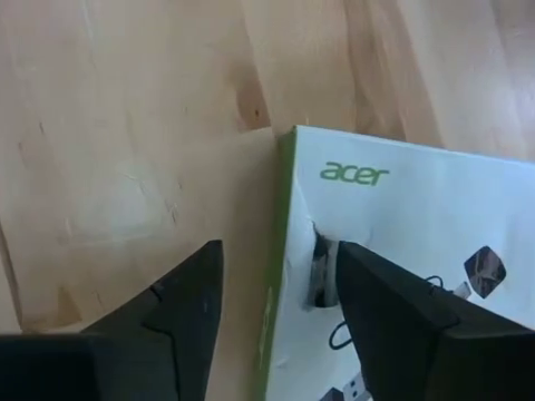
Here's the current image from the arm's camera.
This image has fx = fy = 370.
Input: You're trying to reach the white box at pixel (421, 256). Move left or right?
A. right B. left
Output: A
